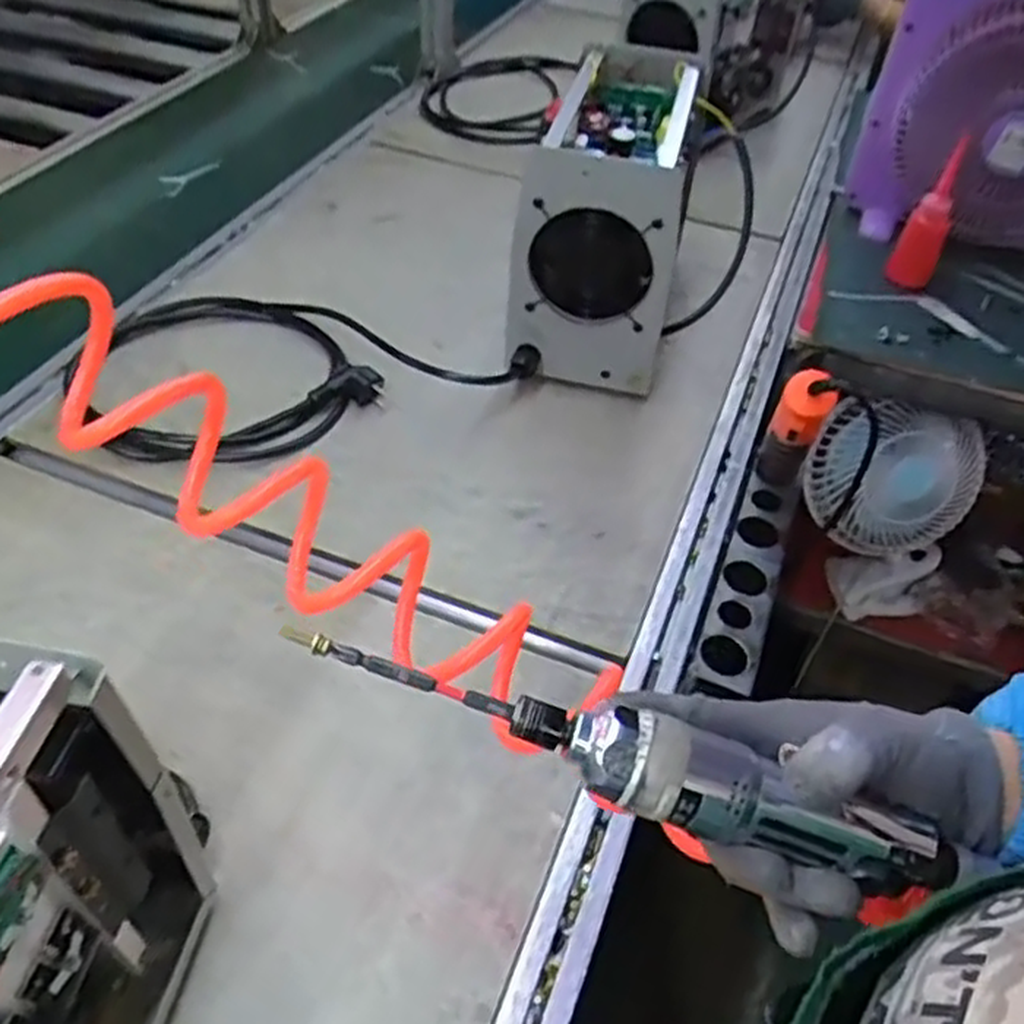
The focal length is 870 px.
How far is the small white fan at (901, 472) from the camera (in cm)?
102.3
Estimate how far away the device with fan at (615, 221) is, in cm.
87.6
